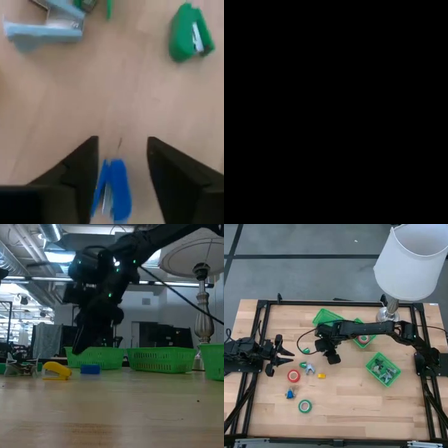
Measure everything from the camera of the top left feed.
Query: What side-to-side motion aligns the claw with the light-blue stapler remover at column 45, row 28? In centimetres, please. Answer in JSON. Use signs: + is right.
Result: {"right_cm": -5.2}
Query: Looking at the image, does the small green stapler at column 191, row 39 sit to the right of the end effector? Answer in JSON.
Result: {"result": true}
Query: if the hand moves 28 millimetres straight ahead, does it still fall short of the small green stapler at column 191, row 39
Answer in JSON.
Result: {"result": true}
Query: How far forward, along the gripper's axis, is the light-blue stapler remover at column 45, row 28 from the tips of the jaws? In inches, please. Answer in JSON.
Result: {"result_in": 2.0}
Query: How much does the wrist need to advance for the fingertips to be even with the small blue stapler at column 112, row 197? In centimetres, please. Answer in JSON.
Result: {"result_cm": 1.0}
